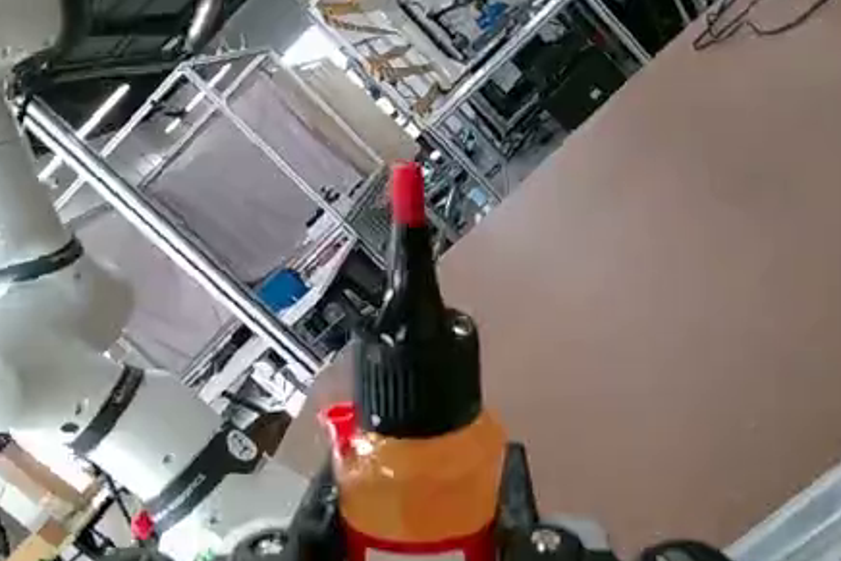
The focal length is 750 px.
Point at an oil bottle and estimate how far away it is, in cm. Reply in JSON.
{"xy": [421, 454], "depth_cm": 11.3}
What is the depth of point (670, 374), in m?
0.507
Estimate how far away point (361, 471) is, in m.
0.116
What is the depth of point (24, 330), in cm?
66.4
